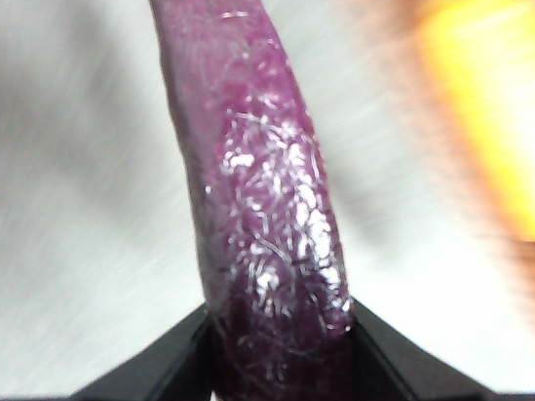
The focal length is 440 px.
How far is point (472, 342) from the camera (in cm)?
36.7
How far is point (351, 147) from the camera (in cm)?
35.0
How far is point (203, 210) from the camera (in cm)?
9.1
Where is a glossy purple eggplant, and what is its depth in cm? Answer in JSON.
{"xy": [270, 257], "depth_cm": 8.9}
